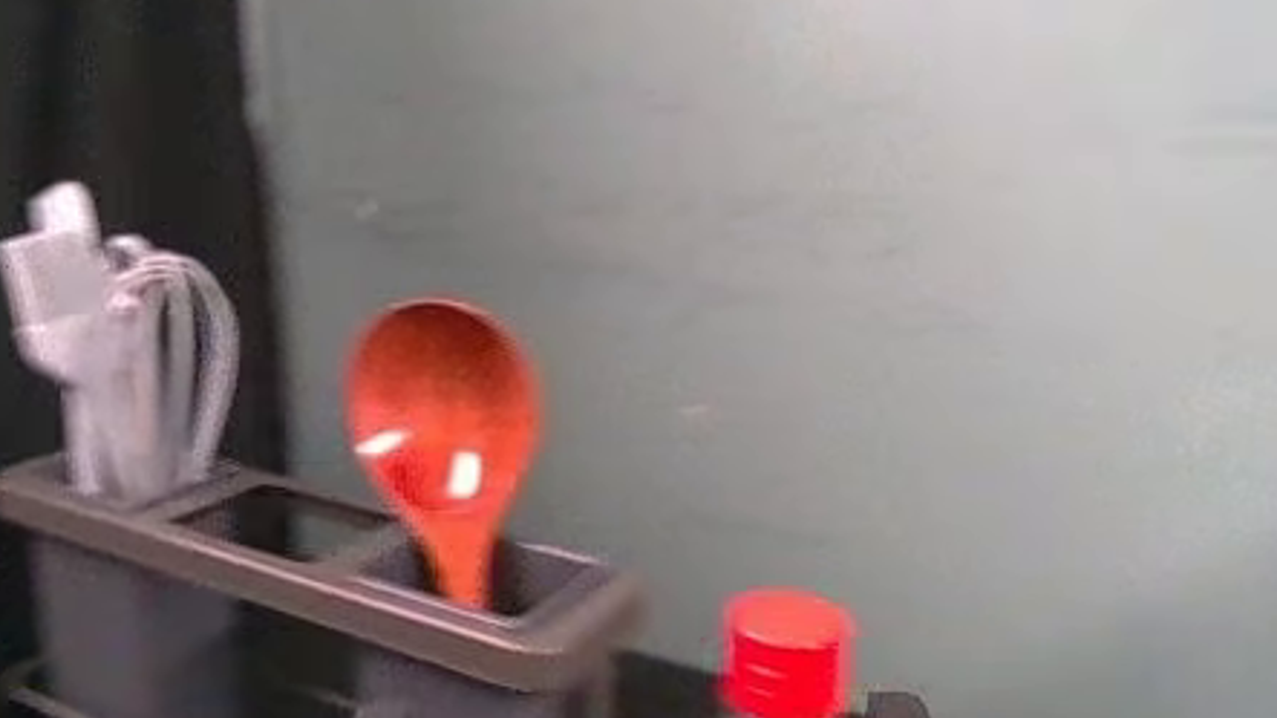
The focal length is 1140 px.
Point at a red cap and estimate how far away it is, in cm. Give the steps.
Location: (788, 638)
Edges: (729, 654), (849, 661)
Size in the image = √((849 - 729)² + (661 - 654)²) = 120 px
True size ≈ 3.0 cm
Distance from the camera = focal length · true size / size in the image = 1140 · 3.0 / 120 = 28.5 cm
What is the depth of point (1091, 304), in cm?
74.1
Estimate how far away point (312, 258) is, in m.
1.055
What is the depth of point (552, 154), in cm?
91.3
